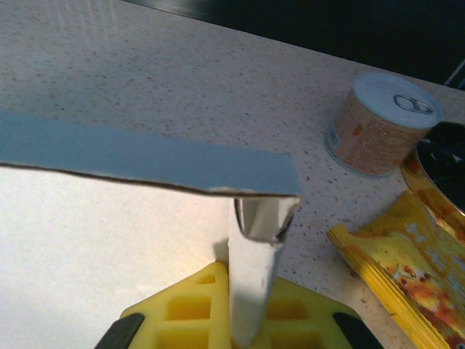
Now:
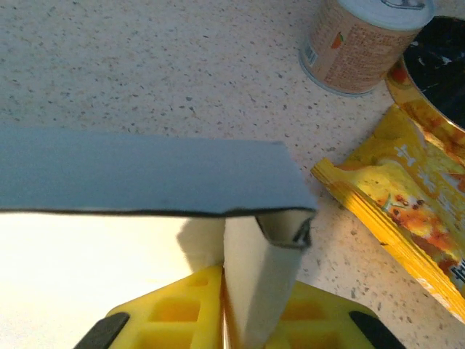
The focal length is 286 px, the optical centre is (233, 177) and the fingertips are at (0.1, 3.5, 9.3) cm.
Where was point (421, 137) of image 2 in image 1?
[432, 220]
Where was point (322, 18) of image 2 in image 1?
[345, 111]
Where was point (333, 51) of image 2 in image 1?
[353, 137]
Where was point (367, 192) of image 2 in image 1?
[376, 259]
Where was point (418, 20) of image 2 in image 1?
[426, 122]
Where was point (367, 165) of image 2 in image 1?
[378, 235]
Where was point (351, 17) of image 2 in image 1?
[369, 113]
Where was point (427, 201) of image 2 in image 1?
[434, 276]
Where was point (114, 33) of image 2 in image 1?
[174, 102]
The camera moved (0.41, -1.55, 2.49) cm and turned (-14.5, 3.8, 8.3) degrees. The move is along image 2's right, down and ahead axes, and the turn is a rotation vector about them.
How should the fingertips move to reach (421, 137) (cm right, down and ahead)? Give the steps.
In image 1: (432, 220)
Lens distortion: small, but there's too little parallax to triangulate reliably
Depth by eye ≈ 20.0 cm
Right of the camera ≈ 13.4 cm
Down from the camera ≈ -2.9 cm
Offset = (right, down, depth) - fingertips = (13.4, -2.9, 20.0) - (0.1, 3.5, 9.3) = (13.3, -6.4, 10.7) cm
Between the fingers? no
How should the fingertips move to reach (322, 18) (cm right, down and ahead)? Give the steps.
In image 1: (345, 111)
Lens distortion: small
With the camera's turn undone = (345, 111) rotated by (14.5, -3.8, -8.3) degrees = (317, 15)
Parallax in x = 317 - 322 = -5 px, too small to triangulate
Depth by eye ≈ 20.2 cm
Right of the camera ≈ 6.4 cm
Down from the camera ≈ -11.4 cm
Offset = (right, down, depth) - fingertips = (6.4, -11.4, 20.2) - (0.1, 3.5, 9.3) = (6.3, -14.9, 10.9) cm
Between the fingers? no
